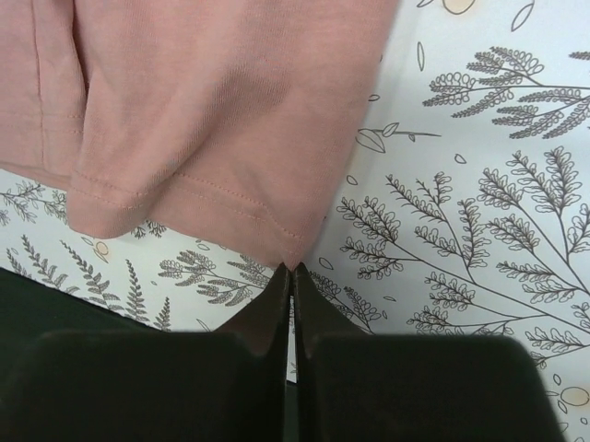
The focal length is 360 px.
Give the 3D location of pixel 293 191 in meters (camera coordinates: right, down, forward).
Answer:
(-0.001, -0.012, 0.132)

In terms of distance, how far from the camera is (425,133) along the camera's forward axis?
0.122 meters

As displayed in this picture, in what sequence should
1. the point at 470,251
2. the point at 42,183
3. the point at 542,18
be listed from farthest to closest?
the point at 42,183 → the point at 470,251 → the point at 542,18

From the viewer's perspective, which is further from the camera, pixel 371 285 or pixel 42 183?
pixel 42 183

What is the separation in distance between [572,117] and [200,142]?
4.79 inches

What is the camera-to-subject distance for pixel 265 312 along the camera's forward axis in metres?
0.093

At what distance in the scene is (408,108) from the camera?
0.121 meters

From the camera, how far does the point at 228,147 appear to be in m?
0.138

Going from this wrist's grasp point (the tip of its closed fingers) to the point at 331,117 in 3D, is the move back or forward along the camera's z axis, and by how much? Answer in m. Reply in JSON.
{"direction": "back", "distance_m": 0.027}

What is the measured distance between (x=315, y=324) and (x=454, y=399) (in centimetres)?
5.6

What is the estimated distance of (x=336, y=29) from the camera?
0.114m

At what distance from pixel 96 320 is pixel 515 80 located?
230mm

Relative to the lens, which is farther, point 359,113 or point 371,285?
point 371,285

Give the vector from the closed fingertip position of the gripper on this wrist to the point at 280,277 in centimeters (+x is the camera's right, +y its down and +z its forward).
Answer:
(-0.4, -0.1, -2.4)

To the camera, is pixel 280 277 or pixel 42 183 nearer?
pixel 280 277

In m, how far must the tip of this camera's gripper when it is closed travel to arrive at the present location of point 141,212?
0.067

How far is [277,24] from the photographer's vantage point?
117 millimetres

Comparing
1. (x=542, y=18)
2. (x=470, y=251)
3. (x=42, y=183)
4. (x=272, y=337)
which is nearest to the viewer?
(x=272, y=337)

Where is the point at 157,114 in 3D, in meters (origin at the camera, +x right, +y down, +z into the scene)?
(-0.053, -0.042, 0.137)

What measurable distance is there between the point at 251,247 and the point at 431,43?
9.9cm

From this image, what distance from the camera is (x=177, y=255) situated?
0.566 ft

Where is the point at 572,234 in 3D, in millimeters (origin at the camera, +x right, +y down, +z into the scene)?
(91, 3, 118)

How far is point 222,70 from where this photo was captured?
121 mm

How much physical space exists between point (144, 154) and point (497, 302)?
14.3 centimetres

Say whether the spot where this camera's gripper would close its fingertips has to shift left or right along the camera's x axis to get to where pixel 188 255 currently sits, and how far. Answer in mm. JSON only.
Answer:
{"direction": "left", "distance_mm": 49}

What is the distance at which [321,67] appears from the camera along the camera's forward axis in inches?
4.63

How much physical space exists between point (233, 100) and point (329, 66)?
0.035 m
